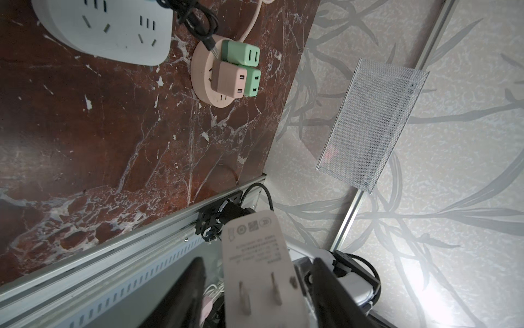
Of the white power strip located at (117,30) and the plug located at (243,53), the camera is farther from the plug.
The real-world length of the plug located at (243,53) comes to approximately 2.2 inches.
